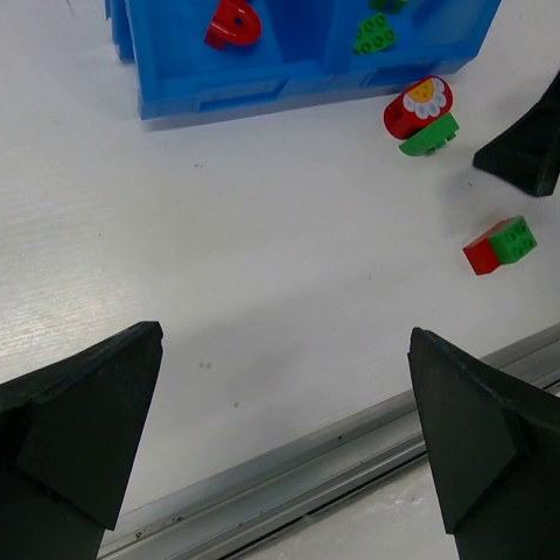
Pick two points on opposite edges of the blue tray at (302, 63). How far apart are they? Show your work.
Actual size: about 29.9 cm
Edges: (125, 60), (468, 60)
Apparent size = 468 - 125 = 343 px
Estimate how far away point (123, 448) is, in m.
0.119
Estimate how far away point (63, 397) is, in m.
0.089
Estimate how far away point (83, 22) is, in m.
0.350
